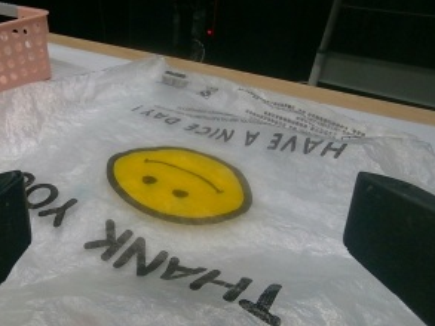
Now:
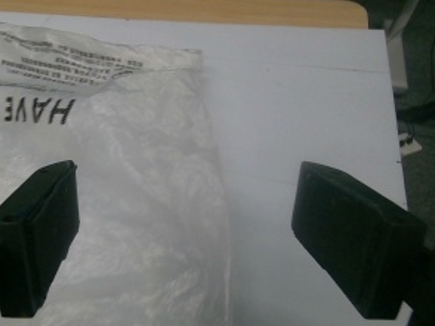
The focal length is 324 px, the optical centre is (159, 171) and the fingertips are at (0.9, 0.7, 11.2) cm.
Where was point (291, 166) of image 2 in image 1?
out of view
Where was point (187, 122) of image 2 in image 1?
[432, 176]
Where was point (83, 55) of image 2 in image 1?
[319, 119]
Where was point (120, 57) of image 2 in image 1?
[348, 126]
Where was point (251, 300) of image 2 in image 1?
out of view
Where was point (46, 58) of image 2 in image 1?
[287, 115]
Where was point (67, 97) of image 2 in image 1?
[337, 141]
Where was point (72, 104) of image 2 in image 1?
[344, 146]
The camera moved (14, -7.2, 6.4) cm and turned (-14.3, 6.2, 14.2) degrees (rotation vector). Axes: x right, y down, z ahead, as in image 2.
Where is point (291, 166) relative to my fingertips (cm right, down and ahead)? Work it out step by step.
Same point in image 1: out of view, so can't triangulate
Estimated depth ≈ 17.2 cm
Right of the camera = (x − centre x) × depth / focal length = (291 − 159) × 17.2 / 324 = 7.0 cm
Down from the camera = (y − centre y) × depth / focal length = (166 − 171) × 17.2 / 324 = -0.3 cm
From the fingertips = (right, down, depth) − fingertips = (7.0, -0.3, 17.2) − (0.9, 0.7, 11.2) = (6.1, -1.0, 6.0) cm
Would closing now pinch that exact spot? no
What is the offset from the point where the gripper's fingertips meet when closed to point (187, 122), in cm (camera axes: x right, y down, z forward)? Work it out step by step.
Same point in image 1: (432, 176)
Lens distortion: small
Corrected for the turn = (432, 176) rotated by (14.3, -6.2, -14.2) degrees = (373, 35)
Disparity in x = 373 − 187 = 186 px
Pixels from centre = 373 − 159 = 214 px
Depth = (focal length × move right − pixels from centre × move ahead) / disparity = (324 × 14 − 214 × 6.4) / 186 = (4536 − 1369.6) / 186 = 3166.4 / 186 = 17.0 cm
Right of the camera = (x − centre x) × depth / focal length = (187 − 159) × 17.0 / 324 = 1.5 cm
Down from the camera = (y − centre y) × depth / focal length = (122 − 171) × 17.0 / 324 = -2.6 cm
From the fingertips = (right, down, depth) − fingertips = (1.5, -2.6, 17.0) − (0.9, 0.7, 11.2) = (0.6, -3.3, 5.8) cm
Would closing now pinch that exact spot? no
